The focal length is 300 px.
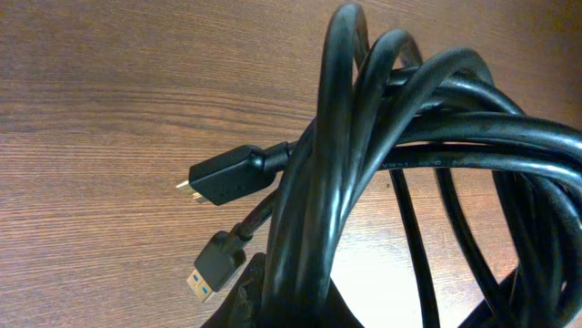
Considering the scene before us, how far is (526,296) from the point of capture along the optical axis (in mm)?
98

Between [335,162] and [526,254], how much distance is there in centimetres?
8.5

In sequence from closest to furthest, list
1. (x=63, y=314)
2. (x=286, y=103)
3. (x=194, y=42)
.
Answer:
(x=63, y=314)
(x=194, y=42)
(x=286, y=103)

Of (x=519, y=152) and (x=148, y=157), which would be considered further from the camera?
(x=148, y=157)

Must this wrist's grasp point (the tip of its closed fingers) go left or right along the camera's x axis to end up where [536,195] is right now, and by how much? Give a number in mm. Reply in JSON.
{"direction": "right", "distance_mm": 81}

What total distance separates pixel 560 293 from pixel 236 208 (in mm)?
223

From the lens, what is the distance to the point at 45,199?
0.212 metres

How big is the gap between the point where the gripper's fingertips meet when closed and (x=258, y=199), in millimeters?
189

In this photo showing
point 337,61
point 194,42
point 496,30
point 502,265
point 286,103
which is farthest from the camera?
point 496,30

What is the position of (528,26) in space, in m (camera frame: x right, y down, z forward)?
(0.441, -0.256, 0.543)

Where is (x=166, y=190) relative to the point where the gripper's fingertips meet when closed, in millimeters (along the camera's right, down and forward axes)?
(-104, -12, 152)

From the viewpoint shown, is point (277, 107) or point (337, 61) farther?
point (277, 107)

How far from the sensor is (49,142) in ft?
0.711

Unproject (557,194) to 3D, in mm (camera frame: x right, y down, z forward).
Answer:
(81, 9, 89)

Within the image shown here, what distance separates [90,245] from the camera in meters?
0.220

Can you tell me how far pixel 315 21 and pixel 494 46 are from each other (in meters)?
0.347

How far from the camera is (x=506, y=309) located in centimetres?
10.0

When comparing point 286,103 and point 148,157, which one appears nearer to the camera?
point 148,157

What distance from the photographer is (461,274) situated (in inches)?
15.24

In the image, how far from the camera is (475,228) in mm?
409

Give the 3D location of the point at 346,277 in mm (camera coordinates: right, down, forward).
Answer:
(57, 119, 311)

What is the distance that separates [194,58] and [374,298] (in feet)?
1.010

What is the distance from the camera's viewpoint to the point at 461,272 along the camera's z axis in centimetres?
38.8

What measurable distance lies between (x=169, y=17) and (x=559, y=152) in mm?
291

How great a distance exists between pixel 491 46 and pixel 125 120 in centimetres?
54.7

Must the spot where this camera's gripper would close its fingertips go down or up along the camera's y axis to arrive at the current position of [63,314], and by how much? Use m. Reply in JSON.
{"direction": "down", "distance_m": 0.073}

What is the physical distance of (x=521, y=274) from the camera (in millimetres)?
101
